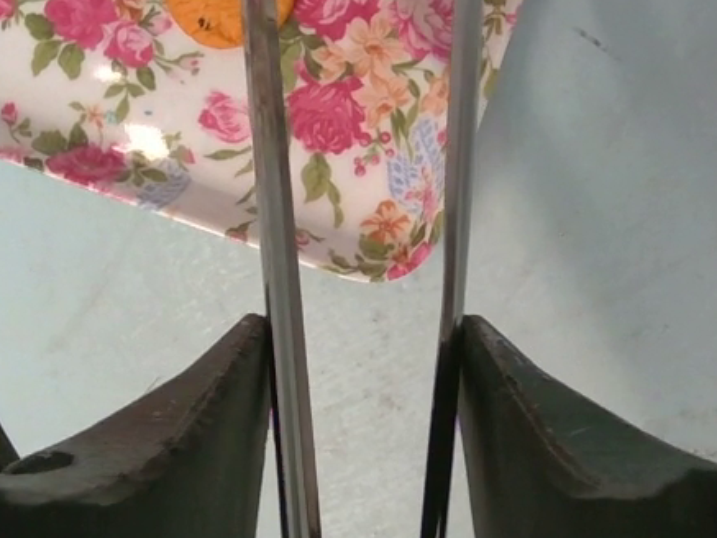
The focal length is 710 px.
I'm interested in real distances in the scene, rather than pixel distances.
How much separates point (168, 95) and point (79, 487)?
192mm

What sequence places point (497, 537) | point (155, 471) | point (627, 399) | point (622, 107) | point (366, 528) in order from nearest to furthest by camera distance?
point (155, 471)
point (497, 537)
point (622, 107)
point (627, 399)
point (366, 528)

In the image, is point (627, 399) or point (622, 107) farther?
point (627, 399)

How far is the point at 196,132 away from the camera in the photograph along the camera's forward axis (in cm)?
23.7

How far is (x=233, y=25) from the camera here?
8.77 inches

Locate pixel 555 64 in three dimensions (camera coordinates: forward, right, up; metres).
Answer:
(0.215, 0.061, 0.063)

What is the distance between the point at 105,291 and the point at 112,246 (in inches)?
0.68

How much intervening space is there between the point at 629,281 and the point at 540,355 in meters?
0.04

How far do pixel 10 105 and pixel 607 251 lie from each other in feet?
0.69

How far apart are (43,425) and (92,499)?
247mm

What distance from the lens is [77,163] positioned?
0.24 m

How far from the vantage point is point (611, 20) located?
8.25 inches

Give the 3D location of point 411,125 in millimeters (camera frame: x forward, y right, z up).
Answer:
(224, 17, 46)

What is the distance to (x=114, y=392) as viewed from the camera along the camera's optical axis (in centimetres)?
27.0

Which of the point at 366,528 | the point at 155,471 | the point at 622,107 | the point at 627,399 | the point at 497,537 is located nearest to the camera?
the point at 155,471

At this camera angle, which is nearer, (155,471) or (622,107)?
(155,471)

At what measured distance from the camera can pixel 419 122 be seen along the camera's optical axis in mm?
223

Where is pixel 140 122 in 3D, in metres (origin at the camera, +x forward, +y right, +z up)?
(0.240, -0.074, 0.050)

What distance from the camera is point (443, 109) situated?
0.725ft

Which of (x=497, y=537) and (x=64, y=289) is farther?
(x=64, y=289)

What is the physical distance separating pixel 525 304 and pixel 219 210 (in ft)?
0.35

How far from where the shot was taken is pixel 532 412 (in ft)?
0.30

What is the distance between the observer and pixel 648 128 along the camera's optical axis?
0.704 feet
